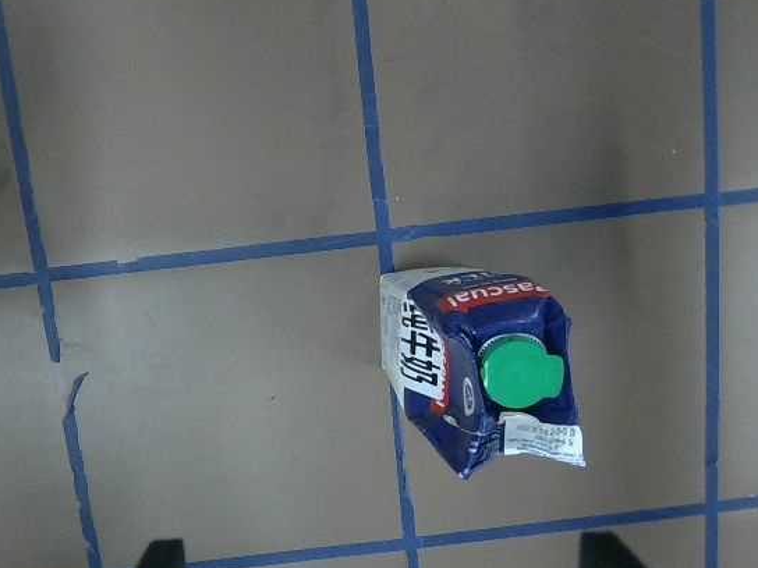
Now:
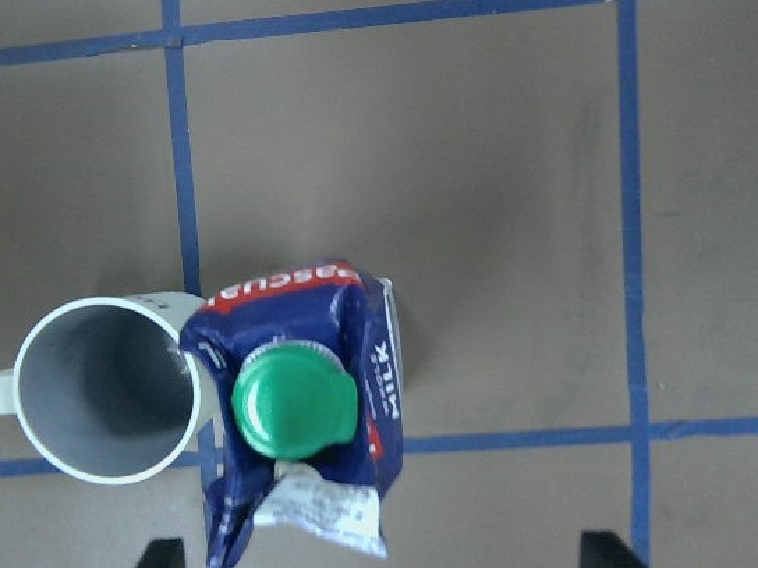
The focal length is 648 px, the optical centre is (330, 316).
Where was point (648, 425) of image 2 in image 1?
[390, 229]
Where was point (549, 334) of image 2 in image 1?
[309, 160]
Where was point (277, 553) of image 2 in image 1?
[107, 352]
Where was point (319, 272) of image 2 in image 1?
moved
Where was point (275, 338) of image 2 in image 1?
moved
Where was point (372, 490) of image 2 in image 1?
moved
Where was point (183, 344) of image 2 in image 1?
moved
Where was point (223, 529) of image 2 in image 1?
moved
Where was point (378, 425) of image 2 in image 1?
moved
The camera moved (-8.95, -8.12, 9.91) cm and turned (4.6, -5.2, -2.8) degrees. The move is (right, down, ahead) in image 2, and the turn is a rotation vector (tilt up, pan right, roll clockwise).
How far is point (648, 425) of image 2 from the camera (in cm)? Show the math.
In image 1: (390, 229)
Lens distortion: small
Corrected for the turn = (390, 229) rotated by (-4.6, 5.2, 2.8) degrees = (452, 285)
Parallax in x = 452 − 648 = -196 px
Pixels from centre = 452 − 330 = 122 px
Depth = (focal length × move right − pixels from centre × move ahead) ÷ parallax = (648 × (-8.95) − 122 × 9.91) ÷ (-196) = (-5799.6 − 1209.02) ÷ (-196) = -7008.62 ÷ (-196) = 35.8 cm
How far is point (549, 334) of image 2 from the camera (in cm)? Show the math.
In image 1: (309, 160)
Lens distortion: small
Corrected for the turn = (309, 160) rotated by (-4.6, 5.2, 2.8) degrees = (374, 215)
Parallax in x = 374 − 549 = -175 px
Pixels from centre = 374 − 330 = 44 px
Depth = (focal length × move right − pixels from centre × move ahead) ÷ parallax = (648 × (-8.95) − 44 × 9.91) ÷ (-175) = (-5799.6 − 436.04) ÷ (-175) = -6235.64 ÷ (-175) = 35.6 cm
